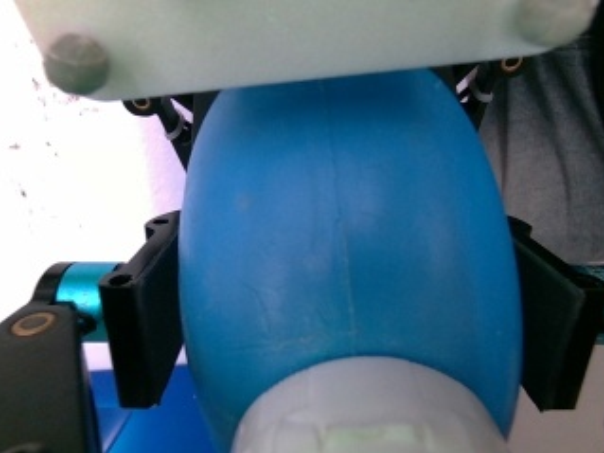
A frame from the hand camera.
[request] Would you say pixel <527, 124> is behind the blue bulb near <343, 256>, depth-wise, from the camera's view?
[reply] yes
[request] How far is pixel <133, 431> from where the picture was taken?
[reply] 25.8 centimeters
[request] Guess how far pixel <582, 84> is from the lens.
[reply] 33.9 centimeters
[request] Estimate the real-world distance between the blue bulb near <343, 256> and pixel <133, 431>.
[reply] 25.4 centimeters
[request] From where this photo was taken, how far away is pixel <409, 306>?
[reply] 6.8 centimeters
